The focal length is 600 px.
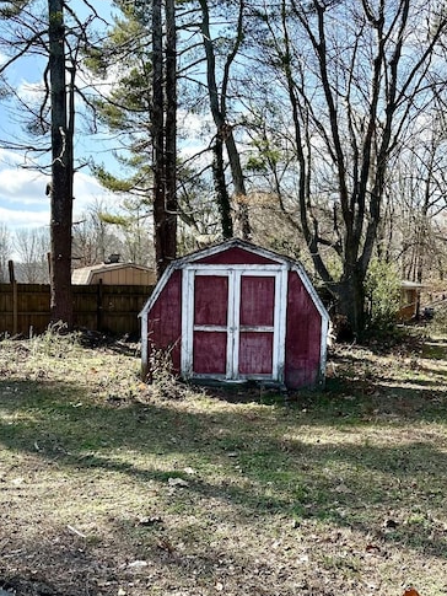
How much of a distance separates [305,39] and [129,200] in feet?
19.4

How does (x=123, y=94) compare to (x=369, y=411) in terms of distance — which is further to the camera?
(x=123, y=94)

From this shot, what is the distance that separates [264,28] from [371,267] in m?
6.34

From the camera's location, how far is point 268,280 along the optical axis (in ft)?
29.7

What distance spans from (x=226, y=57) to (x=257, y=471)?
527 inches

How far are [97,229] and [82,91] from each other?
83.6 feet

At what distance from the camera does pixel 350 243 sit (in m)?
14.1

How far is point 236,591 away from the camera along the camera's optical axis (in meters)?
2.88

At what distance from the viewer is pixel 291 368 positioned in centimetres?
918

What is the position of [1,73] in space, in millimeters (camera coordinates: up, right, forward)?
(4636, -4641, 12914)

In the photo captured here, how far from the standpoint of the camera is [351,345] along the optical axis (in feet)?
47.1

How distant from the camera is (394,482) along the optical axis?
15.8ft

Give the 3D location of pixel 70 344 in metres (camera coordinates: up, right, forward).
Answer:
(-1.03, -3.32, 12.85)

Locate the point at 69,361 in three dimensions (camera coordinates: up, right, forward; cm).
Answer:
(-121, -290, 1111)

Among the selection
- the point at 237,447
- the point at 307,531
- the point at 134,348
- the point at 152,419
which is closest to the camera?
the point at 307,531

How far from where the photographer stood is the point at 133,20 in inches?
583

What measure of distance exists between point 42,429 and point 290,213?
11397mm

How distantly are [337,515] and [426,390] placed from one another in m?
5.96

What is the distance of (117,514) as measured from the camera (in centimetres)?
384

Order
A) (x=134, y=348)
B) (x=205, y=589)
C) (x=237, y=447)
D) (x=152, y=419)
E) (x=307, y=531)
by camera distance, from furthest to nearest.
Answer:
1. (x=134, y=348)
2. (x=152, y=419)
3. (x=237, y=447)
4. (x=307, y=531)
5. (x=205, y=589)

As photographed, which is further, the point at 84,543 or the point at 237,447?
the point at 237,447

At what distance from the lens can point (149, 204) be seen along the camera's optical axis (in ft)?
51.2

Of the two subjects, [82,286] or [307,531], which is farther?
[82,286]
